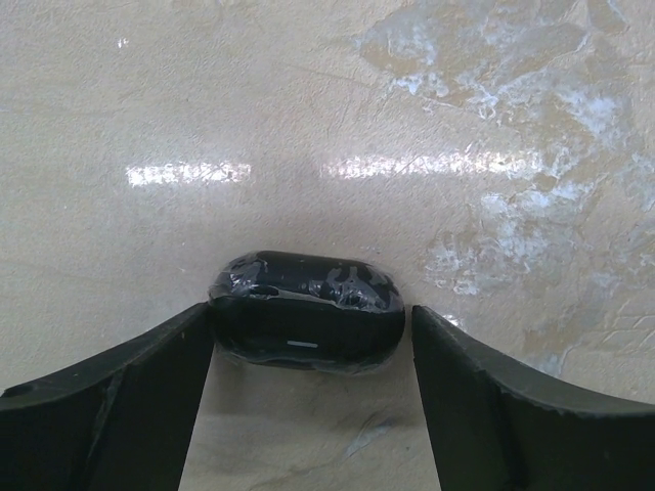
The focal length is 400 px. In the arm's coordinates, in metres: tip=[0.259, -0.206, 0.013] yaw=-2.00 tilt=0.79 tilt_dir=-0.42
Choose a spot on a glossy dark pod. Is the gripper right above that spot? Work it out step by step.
Glossy dark pod: pixel (306, 322)
Spot straight below the gripper: (311, 314)
Error right in the image ≈ -0.001 m
Error up in the image ≈ 0.002 m
Image right, in the arm's axes = (cos(yaw), sin(yaw)) = (cos(-2.00), sin(-2.00)) = (-0.416, -0.909)
Image up, in the arm's axes = (-sin(yaw), cos(yaw)) = (0.909, -0.416)
Move = error right · image right + error up · image up = -0.001 · (-0.416, -0.909) + 0.002 · (0.909, -0.416) = (0.002, 0.000) m
Goal = tip + move = (0.259, -0.206) + (0.002, 0.000) = (0.261, -0.206) m
Length of the move = √(0.002² + 0.000²) = 0.002 m
Lined up (within 0.02 m)? 0.002 < 0.02, so yes
